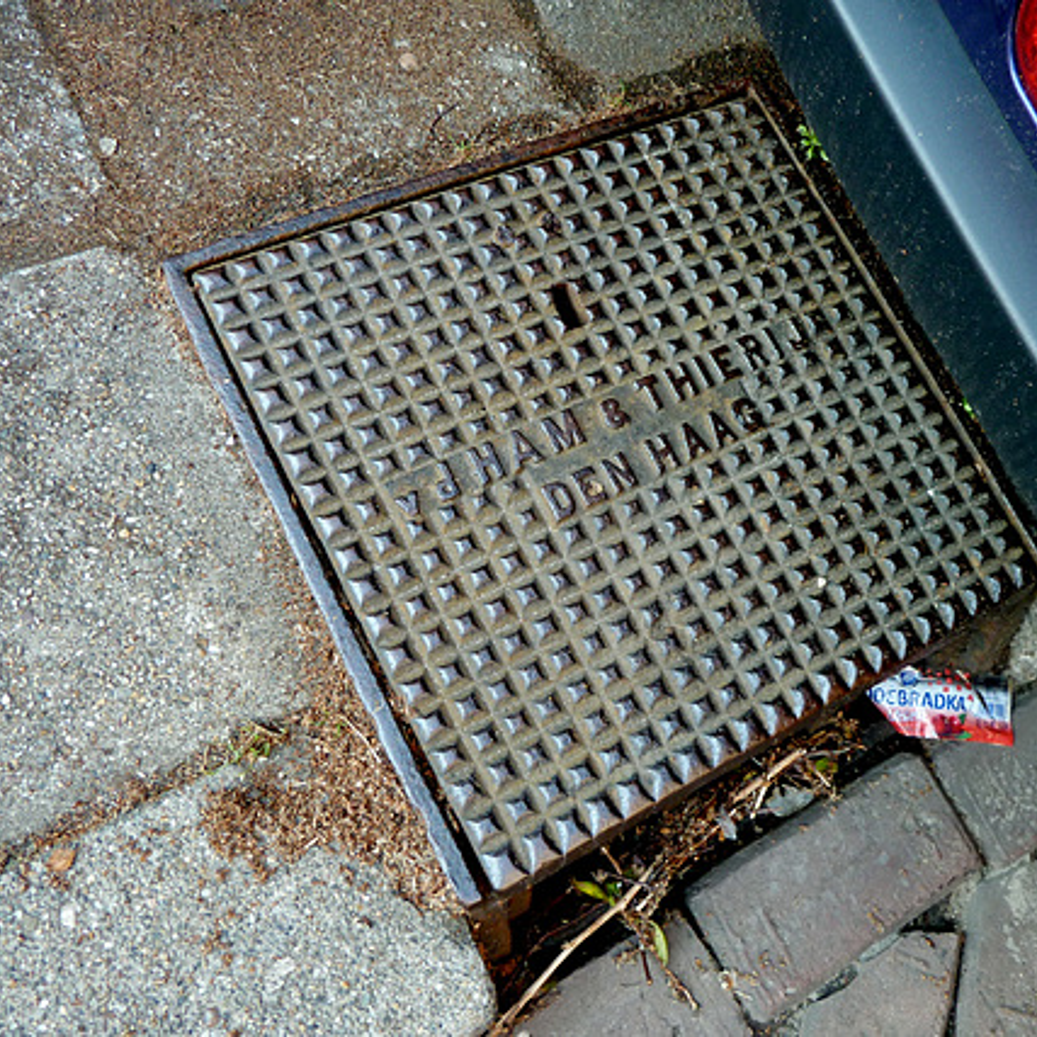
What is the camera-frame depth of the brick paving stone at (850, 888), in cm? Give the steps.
Edges: (718, 962), (954, 811)
Physical size across the line of sight ≈ 18.6 cm
Size in the image = √((954 − 718)² + (962 − 811)²) = 280 px
Focal length ≈ 1450 px
Depth = focal length × physical size / size in the image = 1450 × 18.6 / 280 = 96.3 cm
